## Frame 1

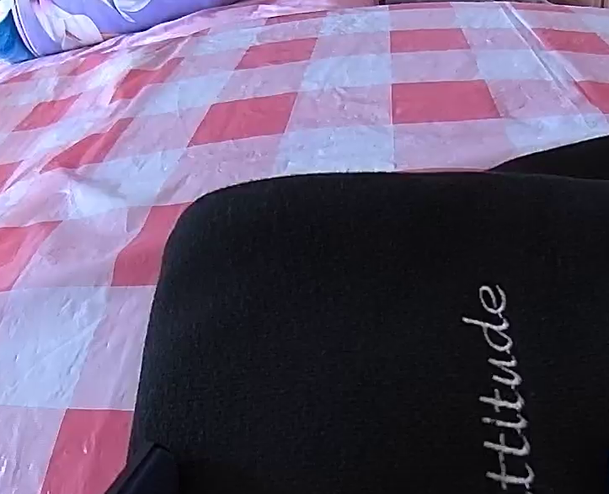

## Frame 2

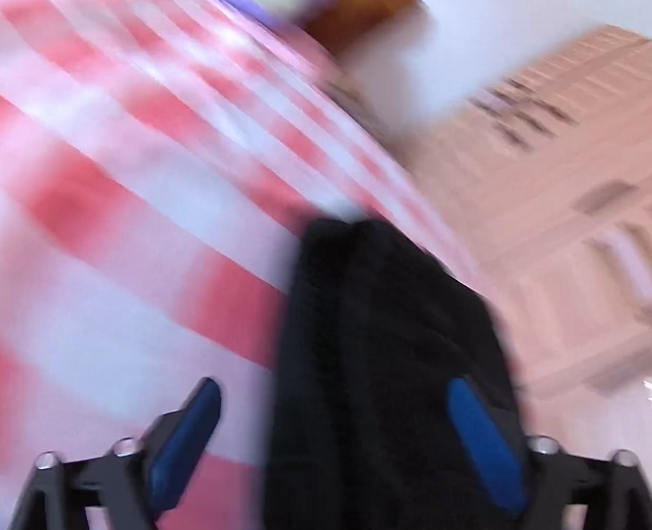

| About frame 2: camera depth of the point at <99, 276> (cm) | 12.9 |
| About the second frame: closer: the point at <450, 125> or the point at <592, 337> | point at <592, 337> |
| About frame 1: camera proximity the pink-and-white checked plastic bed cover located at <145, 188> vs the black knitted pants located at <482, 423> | black knitted pants |
